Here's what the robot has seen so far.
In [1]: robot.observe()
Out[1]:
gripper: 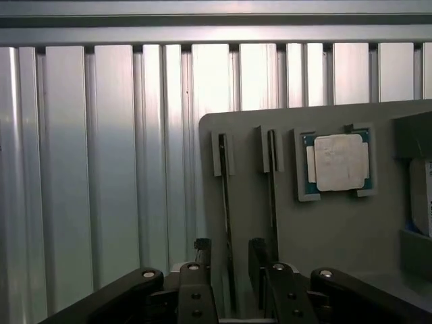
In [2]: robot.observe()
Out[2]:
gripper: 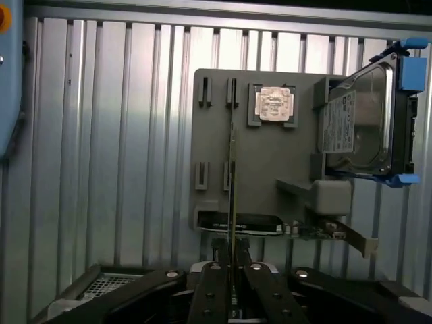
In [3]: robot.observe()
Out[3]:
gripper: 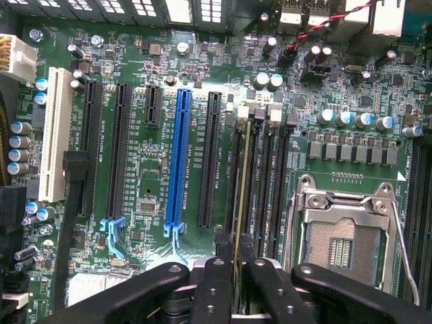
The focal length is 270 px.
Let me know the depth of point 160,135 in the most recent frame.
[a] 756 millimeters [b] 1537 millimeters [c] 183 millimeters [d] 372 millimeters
c
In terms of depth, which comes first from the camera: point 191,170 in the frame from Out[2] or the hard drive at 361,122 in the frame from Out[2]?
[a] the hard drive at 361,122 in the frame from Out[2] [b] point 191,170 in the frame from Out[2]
a
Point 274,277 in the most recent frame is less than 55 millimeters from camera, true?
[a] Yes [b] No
b
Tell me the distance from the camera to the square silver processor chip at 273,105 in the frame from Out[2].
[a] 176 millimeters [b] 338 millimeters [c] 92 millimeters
b
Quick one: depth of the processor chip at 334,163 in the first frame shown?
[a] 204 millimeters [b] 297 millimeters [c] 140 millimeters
a
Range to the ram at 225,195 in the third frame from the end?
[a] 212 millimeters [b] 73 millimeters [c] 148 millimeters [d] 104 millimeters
a
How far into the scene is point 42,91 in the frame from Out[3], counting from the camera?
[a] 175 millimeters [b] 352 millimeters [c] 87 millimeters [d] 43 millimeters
a
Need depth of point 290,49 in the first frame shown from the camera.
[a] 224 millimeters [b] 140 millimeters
a
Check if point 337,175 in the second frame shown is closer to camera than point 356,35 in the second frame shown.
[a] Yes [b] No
a
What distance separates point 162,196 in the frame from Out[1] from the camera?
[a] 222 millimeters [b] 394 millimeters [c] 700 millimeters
a
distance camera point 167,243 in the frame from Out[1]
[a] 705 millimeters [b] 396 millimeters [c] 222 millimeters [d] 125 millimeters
c
